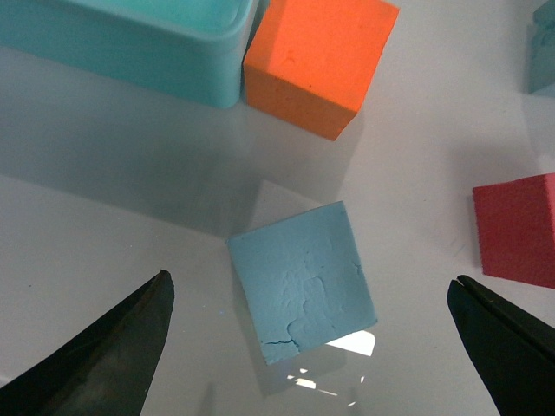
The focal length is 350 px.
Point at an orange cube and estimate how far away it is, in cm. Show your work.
Location: (315, 51)
Opposite edges: (257, 31), (372, 77)
Apparent span = √((372 − 257)² + (77 − 31)²) = 124 px
True span ≈ 6.0 cm
Depth = focal length × true span / apparent span = 350 × 6.0 / 124 = 16.9 cm
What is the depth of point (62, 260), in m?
0.211
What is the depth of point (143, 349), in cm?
8.3
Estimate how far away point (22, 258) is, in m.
0.210
